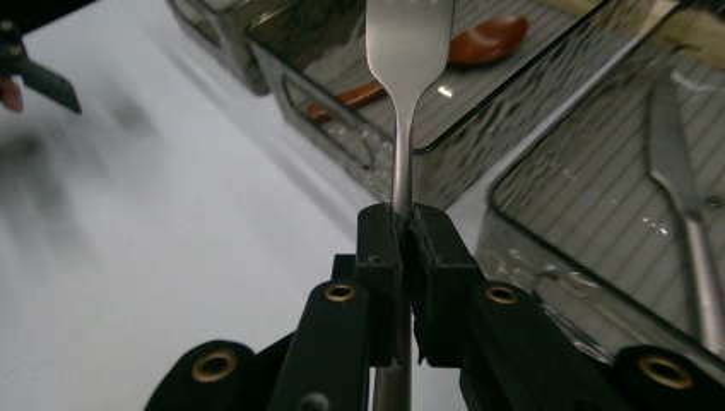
the surface at (206, 307) depth value: 22.1cm.
point-to-point distance the surface at (206, 307)–the surface at (483, 60): 25.7cm.
the surface at (370, 214) range from camera: 9.7cm.
true distance the surface at (416, 314) to the surface at (370, 214): 2.8cm.
closest between the surface at (669, 286) and the surface at (483, 60): The surface at (669, 286).
the surface at (587, 21) camera depth: 19.6cm.
